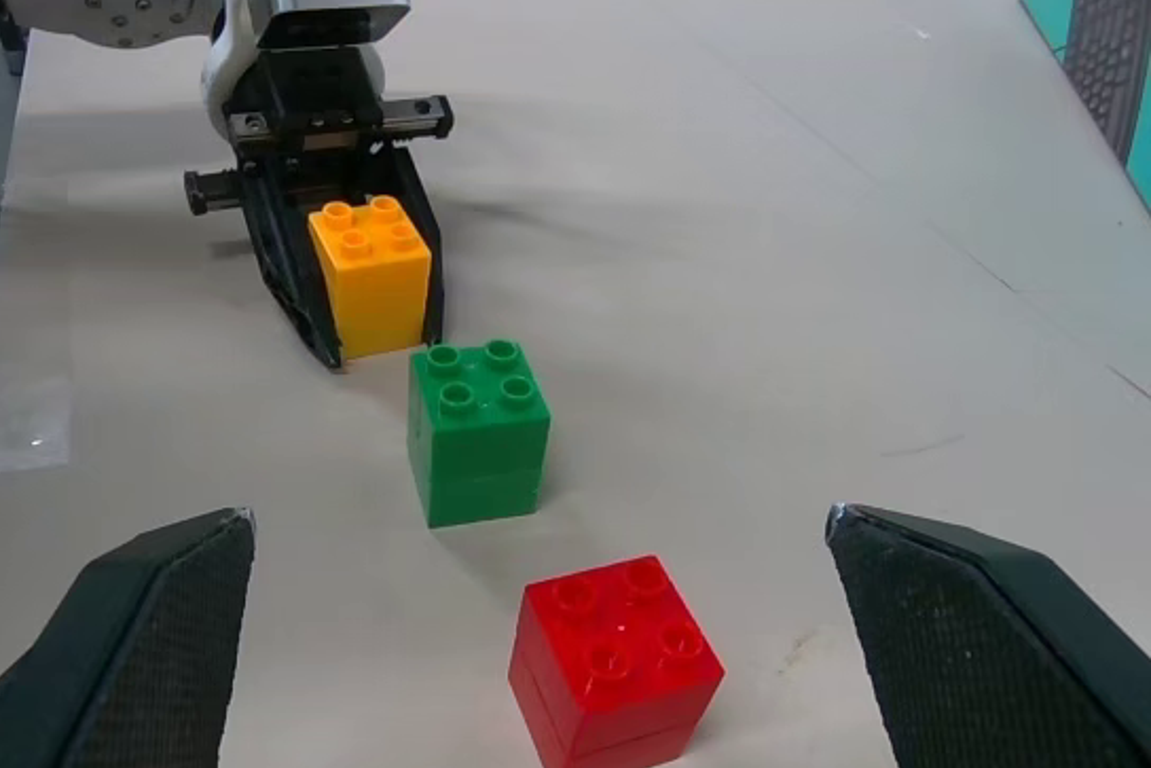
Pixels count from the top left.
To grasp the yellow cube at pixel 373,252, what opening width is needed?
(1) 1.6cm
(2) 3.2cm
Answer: 2
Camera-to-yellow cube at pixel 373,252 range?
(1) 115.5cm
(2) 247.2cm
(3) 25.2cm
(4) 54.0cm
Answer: 3
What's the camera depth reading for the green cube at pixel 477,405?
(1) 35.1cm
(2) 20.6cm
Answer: 2
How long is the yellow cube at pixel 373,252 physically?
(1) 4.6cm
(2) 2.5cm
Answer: 1
